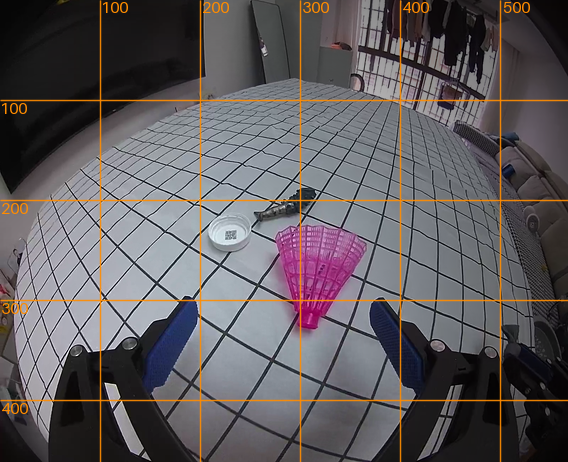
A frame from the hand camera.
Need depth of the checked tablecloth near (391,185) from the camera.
0.276 m
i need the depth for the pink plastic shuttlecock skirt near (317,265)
0.147 m
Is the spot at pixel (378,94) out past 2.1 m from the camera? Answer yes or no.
yes
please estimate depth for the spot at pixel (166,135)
0.370 m
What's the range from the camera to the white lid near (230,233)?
0.202 m
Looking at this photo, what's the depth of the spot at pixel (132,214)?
0.216 m
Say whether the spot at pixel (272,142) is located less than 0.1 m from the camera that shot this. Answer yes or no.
no
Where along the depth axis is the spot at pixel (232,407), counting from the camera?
0.109 m
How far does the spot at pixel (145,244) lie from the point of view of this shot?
0.189 m
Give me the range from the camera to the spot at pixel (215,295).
0.163 m
